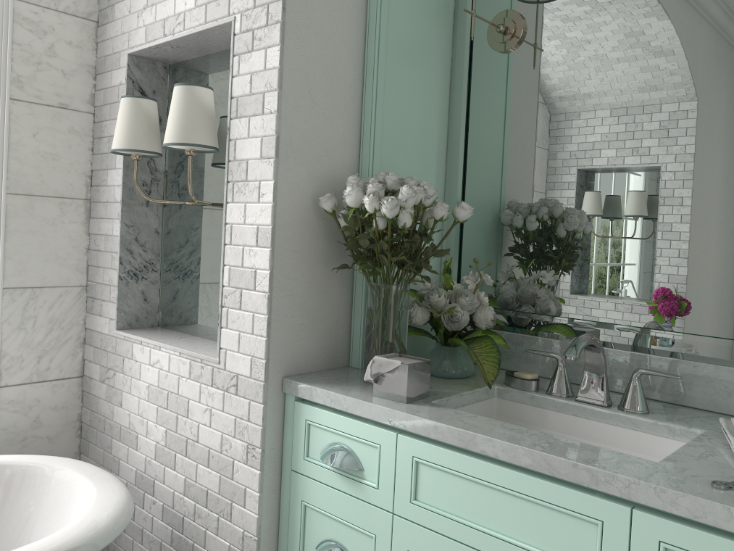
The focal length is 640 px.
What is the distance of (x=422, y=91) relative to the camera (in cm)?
228

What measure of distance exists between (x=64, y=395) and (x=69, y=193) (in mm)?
839

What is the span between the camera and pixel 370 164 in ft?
6.94

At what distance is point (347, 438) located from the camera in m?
1.81

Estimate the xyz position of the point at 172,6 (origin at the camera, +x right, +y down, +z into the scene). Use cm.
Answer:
(-70, -97, 227)

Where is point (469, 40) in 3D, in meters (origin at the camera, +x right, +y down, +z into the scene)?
(0.38, -0.87, 2.34)

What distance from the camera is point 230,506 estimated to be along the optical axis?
2.05 meters

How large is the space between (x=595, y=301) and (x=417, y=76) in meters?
0.98

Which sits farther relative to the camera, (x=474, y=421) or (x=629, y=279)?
(x=629, y=279)

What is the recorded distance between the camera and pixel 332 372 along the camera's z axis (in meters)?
2.09

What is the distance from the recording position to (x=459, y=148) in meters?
2.38

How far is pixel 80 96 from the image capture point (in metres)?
2.63

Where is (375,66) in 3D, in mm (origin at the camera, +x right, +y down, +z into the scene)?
(29, -690, 2094)

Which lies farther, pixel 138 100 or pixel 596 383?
pixel 138 100

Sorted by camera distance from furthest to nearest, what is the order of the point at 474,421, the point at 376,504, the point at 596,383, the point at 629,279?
the point at 629,279 > the point at 596,383 > the point at 376,504 > the point at 474,421

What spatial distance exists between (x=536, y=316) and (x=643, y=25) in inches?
38.4

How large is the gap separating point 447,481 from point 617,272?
2.90 feet

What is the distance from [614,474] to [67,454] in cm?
229

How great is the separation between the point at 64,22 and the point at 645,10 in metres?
2.18

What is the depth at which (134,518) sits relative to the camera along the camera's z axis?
246cm

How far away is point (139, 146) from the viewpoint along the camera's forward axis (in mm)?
2291

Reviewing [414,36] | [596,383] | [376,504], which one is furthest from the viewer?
[414,36]

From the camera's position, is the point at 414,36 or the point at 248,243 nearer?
the point at 248,243
